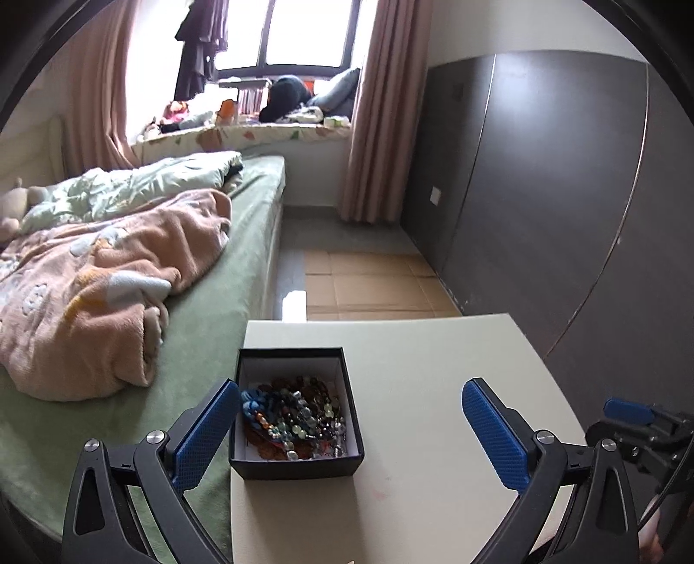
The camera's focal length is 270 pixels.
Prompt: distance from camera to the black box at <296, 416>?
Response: 22 cm

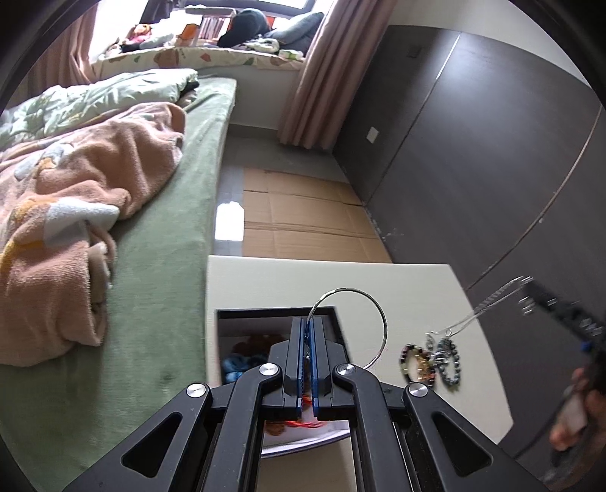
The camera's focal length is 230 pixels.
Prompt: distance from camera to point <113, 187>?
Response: 23 cm

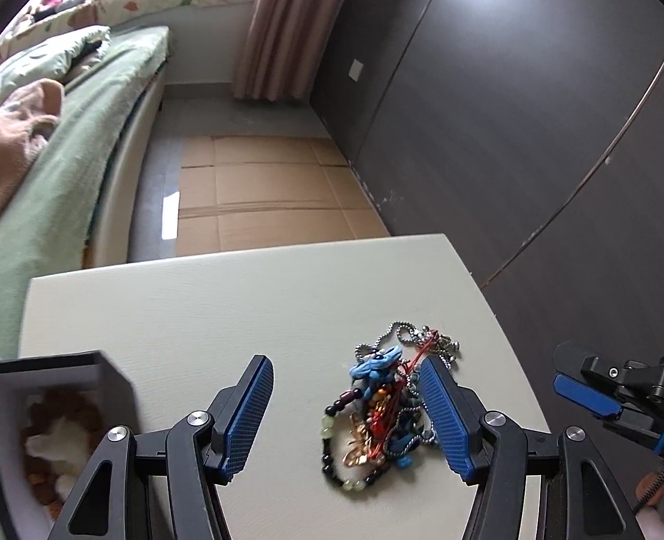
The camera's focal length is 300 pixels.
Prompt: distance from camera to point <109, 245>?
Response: 43 cm

